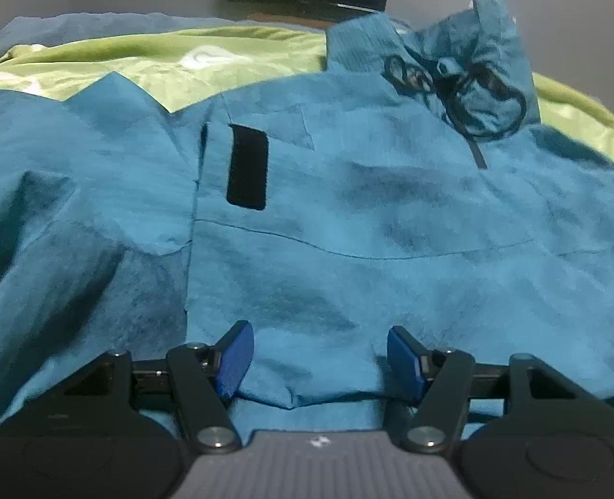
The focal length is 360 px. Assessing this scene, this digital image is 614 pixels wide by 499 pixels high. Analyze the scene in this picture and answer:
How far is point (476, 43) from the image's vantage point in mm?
397

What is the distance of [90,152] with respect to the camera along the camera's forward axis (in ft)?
0.640

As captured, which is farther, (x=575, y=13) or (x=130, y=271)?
(x=575, y=13)

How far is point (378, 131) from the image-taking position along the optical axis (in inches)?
13.52

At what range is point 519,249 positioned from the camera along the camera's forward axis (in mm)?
277

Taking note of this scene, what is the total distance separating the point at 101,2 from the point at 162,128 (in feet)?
6.786

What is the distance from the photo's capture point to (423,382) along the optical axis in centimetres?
10.0

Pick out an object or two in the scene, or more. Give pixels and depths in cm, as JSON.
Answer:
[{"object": "black strip", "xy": [247, 168], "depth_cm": 22.8}, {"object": "sleeve", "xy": [48, 177], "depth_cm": 11.2}, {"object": "large teal hooded jacket", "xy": [359, 225], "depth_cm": 25.8}]

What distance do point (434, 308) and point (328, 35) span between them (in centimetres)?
44.6

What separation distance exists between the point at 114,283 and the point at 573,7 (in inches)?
93.49

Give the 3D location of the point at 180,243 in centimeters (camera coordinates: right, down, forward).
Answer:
(-6.8, -0.3, 18.2)

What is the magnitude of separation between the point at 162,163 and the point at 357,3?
1.669m

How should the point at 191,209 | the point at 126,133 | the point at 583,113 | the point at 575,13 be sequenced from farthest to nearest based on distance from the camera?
the point at 575,13 → the point at 583,113 → the point at 126,133 → the point at 191,209

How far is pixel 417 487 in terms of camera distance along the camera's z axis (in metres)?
0.046

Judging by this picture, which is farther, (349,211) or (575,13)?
(575,13)

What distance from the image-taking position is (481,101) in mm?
397

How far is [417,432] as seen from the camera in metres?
0.062

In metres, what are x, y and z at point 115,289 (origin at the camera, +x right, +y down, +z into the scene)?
(-0.079, 0.017, 0.131)
